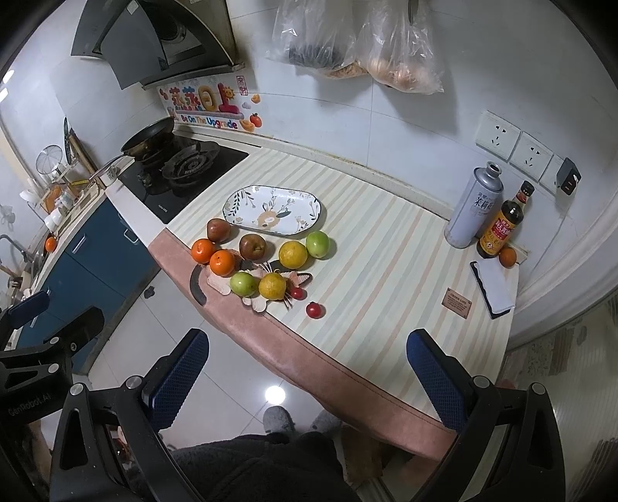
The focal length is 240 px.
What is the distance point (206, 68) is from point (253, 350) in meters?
0.824

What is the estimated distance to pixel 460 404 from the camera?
6.0cm

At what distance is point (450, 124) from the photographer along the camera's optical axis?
0.389 metres

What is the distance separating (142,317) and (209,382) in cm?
70.2

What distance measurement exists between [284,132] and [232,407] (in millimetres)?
1283

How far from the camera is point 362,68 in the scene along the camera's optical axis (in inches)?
14.75

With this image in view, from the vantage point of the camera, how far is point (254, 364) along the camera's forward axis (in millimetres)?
1163

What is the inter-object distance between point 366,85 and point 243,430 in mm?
1470

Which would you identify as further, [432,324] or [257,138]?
[257,138]

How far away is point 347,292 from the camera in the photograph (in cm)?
50.3

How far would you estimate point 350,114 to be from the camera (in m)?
0.535

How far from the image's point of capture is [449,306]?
460mm

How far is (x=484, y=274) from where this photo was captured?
0.471 metres

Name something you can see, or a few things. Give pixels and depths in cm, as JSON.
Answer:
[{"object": "small orange", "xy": [507, 257], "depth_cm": 46.3}, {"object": "sauce bottle", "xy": [502, 228], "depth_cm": 41.1}, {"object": "empty oval patterned plate", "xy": [274, 209], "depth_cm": 63.9}, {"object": "spray can", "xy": [477, 205], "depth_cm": 40.7}]

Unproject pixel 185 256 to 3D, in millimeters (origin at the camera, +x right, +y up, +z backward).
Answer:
(-331, 17, -592)

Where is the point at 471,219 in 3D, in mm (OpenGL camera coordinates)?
(377, 98, -447)

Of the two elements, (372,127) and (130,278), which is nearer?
(372,127)
